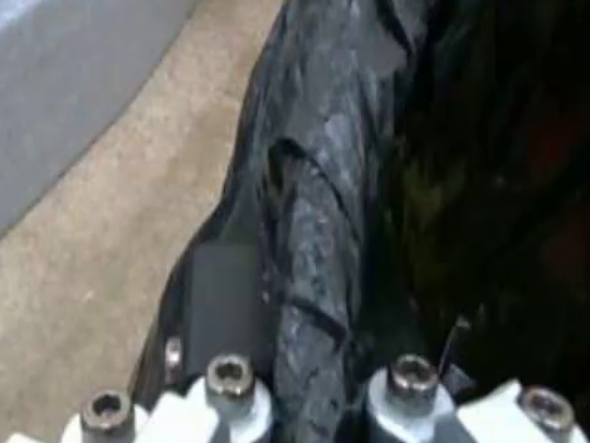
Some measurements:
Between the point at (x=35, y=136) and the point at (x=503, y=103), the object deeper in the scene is the point at (x=35, y=136).
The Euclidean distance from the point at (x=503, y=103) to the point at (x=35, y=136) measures 47.9 cm.
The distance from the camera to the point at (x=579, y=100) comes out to 21.5 cm.
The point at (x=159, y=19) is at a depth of 70.5 cm.
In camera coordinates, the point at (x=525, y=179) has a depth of 22.8 cm.
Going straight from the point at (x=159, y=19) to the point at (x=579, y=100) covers 57.0 cm.
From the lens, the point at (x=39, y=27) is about 52.1 cm away.
